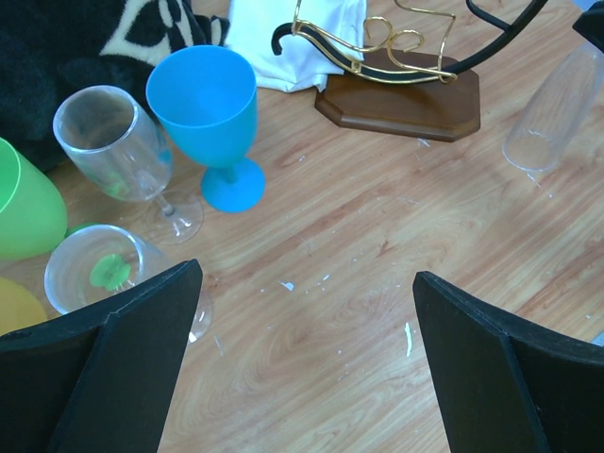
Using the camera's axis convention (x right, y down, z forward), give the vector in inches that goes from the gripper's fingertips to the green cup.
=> [-7.9, -1.4, 4.6]
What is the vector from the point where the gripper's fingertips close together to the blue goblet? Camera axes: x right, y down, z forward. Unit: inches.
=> [-3.7, -5.7, 7.1]
